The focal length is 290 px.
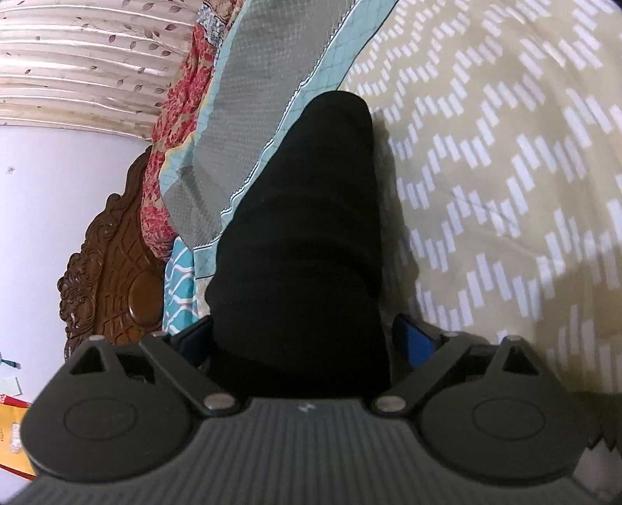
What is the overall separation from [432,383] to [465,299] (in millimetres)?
71

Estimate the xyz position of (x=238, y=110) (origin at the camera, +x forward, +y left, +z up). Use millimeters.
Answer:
(553, 140, 297)

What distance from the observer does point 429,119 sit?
0.490 ft

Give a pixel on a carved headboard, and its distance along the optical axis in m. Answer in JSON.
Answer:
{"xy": [113, 267], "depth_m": 0.987}

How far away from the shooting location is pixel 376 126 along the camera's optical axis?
20.0 cm

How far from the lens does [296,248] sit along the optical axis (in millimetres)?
115

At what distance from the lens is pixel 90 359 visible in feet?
0.214

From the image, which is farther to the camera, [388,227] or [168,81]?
[168,81]

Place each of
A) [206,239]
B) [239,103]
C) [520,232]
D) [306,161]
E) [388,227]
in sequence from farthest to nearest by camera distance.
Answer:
1. [206,239]
2. [239,103]
3. [388,227]
4. [306,161]
5. [520,232]

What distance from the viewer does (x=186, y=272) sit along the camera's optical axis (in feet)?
2.699

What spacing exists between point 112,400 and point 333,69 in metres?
0.336

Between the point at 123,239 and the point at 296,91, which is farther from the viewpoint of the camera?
the point at 123,239

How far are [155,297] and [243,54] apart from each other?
0.903 m

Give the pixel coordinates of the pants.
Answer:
[311,232]

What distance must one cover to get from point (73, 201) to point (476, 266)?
1.607m

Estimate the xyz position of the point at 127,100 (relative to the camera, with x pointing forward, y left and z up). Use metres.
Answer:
(1.148, 0.916, 0.781)

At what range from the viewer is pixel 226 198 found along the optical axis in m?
0.655

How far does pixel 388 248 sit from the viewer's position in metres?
0.175

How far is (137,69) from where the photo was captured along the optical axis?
1.012 m
